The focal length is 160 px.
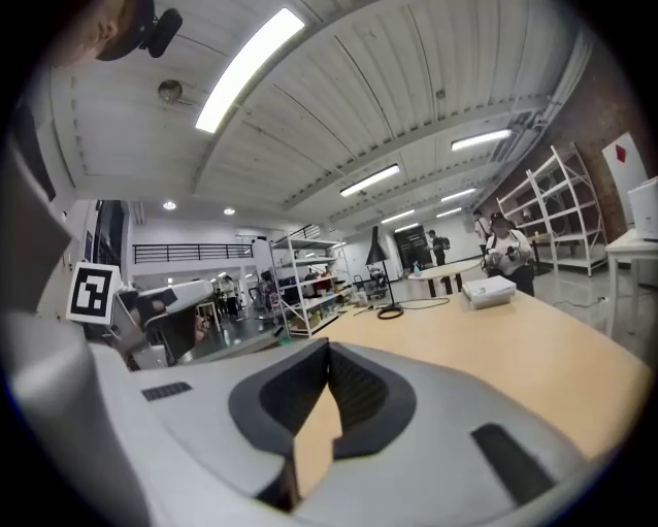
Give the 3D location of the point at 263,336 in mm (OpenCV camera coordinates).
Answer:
(-1181, 1327, 2545)

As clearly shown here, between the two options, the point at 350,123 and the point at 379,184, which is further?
the point at 379,184

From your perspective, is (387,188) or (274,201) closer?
(274,201)

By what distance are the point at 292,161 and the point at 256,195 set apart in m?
1.166

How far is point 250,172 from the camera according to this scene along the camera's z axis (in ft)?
7.300

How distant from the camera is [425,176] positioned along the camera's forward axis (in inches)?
138.55

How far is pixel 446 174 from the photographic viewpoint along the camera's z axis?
3.225 metres

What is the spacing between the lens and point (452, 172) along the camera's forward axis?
3.126 metres

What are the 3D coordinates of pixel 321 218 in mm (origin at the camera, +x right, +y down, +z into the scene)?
(-247, -1446, 4834)

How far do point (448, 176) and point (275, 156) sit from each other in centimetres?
418.5

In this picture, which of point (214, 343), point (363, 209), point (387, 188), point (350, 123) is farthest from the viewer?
point (363, 209)

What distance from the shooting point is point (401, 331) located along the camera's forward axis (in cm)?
59.7

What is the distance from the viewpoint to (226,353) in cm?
195.1

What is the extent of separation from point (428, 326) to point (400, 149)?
9.060 feet

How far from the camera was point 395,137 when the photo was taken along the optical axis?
81.18 inches

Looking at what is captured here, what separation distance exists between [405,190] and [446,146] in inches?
64.52

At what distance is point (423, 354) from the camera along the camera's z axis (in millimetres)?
393

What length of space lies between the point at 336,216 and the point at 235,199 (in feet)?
10.458

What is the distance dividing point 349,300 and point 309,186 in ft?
9.704

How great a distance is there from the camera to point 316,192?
10.045 ft

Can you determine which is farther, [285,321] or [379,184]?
[379,184]

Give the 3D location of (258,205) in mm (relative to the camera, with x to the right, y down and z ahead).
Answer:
(-1560, -1276, 3147)

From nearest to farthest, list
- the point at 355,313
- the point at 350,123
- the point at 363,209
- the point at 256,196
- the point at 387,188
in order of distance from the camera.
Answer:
the point at 355,313 → the point at 350,123 → the point at 256,196 → the point at 387,188 → the point at 363,209
